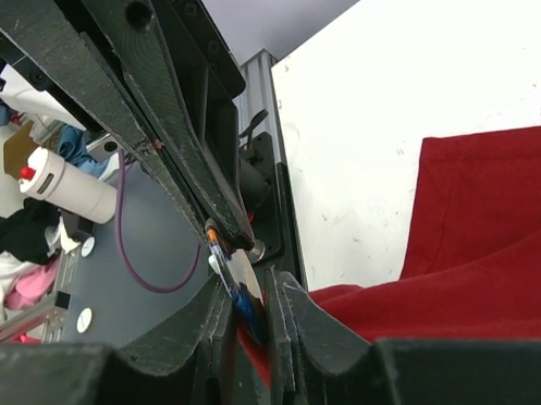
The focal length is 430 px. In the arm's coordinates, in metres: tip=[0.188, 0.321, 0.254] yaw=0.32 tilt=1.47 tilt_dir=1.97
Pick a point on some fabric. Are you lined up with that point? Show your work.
Fabric: pixel (503, 265)
Going straight down, the gripper lands at: (245, 263)
Error right in the image ≈ 0.050 m
Error up in the image ≈ 0.079 m
Image right, in the arm's axes = (cos(yaw), sin(yaw)) = (cos(0.32), sin(0.32)) = (0.949, 0.315)
Image up, in the arm's axes = (-sin(yaw), cos(yaw)) = (-0.315, 0.949)
Move = error right · image right + error up · image up = 0.050 · (0.949, 0.315) + 0.079 · (-0.315, 0.949) = (0.023, 0.091) m
Goal = tip + move = (0.188, 0.321) + (0.023, 0.091) = (0.211, 0.412) m
Length of the move = √(0.023² + 0.091²) = 0.094 m
Lined up (within 0.02 m)? 0.094 ≥ 0.02, so no
